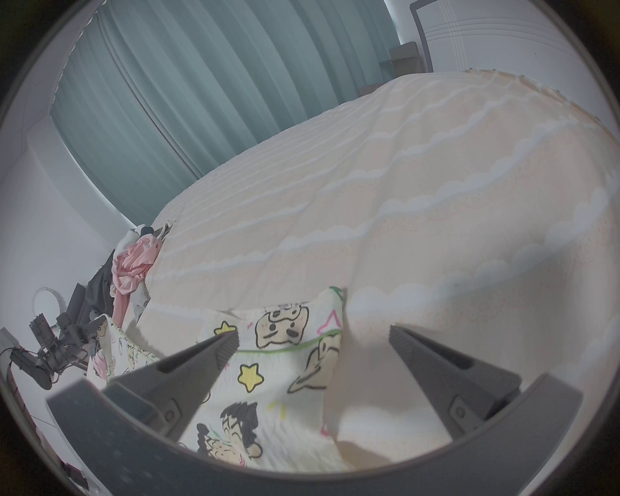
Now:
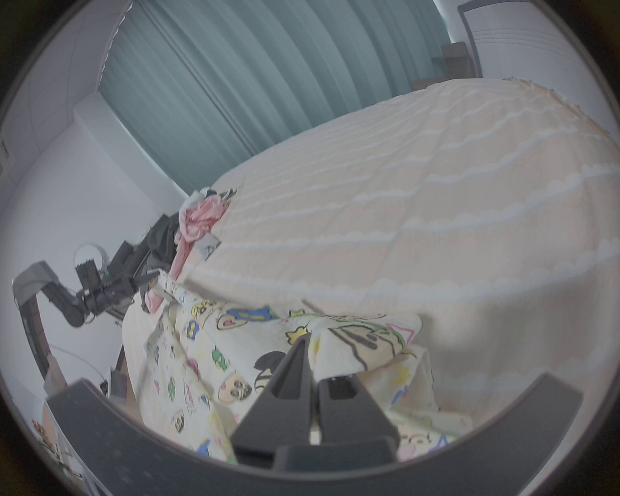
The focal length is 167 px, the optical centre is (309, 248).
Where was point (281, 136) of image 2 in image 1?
[225, 156]
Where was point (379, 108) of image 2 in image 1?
[324, 117]
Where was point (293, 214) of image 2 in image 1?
[213, 266]
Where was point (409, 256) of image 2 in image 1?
[361, 364]
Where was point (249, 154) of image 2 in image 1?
[194, 177]
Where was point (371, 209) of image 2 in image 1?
[302, 265]
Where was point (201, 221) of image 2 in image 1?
[134, 268]
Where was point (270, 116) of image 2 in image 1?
[213, 136]
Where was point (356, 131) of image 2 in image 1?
[296, 144]
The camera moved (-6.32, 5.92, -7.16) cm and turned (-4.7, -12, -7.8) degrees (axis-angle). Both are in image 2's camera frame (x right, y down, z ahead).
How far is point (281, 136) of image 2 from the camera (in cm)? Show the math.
Match in image 1: (225, 156)
Lens distortion: too large to triangulate
Depth by eye ~ 120.8 cm
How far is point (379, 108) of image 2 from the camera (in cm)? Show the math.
Match in image 1: (324, 117)
Lens distortion: too large to triangulate
Depth by eye ~ 55.5 cm
